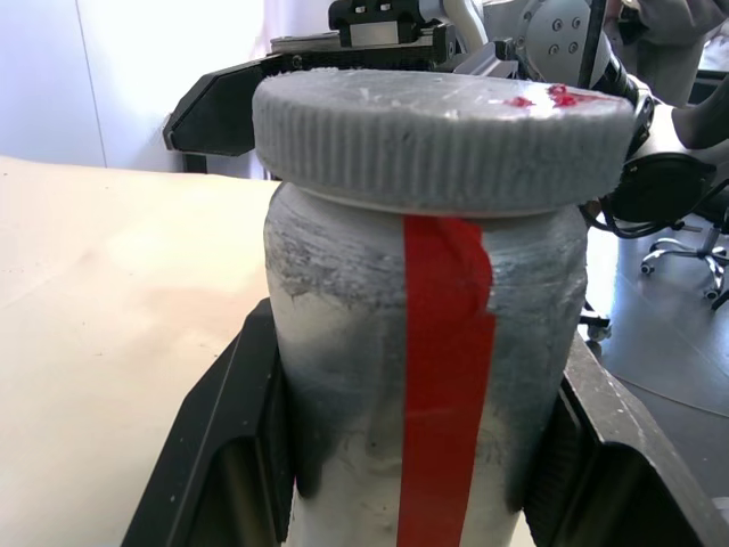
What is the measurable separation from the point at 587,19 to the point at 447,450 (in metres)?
0.234

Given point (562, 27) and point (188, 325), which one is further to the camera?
point (188, 325)

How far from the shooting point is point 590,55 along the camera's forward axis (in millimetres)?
224

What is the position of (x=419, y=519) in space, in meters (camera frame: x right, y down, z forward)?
(0.008, 0.036, 0.066)

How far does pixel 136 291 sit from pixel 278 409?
328mm

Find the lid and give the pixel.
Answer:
[443, 137]

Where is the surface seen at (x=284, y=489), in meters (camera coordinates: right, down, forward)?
(-0.012, 0.033, 0.069)

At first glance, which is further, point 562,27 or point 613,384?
point 562,27

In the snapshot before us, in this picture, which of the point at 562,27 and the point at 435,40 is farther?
the point at 562,27

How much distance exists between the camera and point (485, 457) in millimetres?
62

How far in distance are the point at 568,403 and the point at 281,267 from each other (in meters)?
0.044

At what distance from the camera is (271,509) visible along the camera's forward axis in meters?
0.065

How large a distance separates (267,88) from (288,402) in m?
0.045

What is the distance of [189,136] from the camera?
0.393ft

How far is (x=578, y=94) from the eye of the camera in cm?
6.4

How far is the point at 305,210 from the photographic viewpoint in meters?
0.058

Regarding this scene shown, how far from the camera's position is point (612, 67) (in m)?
0.252

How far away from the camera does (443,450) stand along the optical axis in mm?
60
